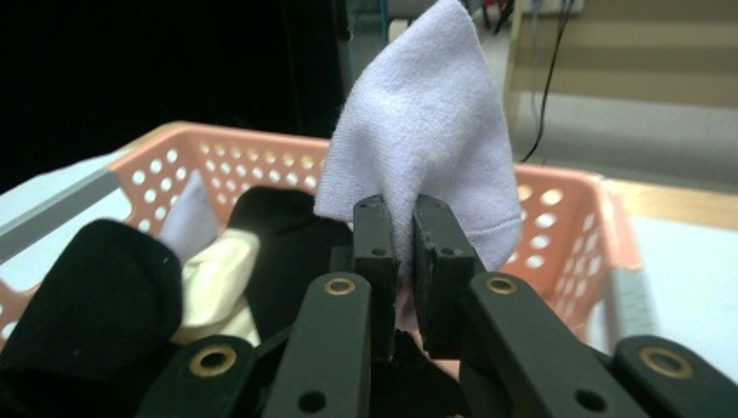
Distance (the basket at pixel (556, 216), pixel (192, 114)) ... 135 centimeters
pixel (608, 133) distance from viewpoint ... 171 centimeters
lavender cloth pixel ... (425, 138)
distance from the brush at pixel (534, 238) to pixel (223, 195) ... not found
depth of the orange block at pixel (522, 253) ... not in the image
